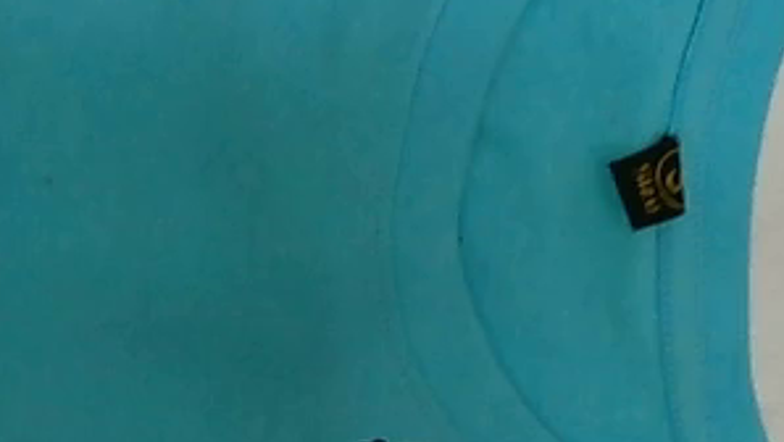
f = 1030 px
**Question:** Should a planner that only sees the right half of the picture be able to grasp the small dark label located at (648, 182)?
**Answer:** Yes.

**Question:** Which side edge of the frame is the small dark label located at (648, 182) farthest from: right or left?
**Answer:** Left.

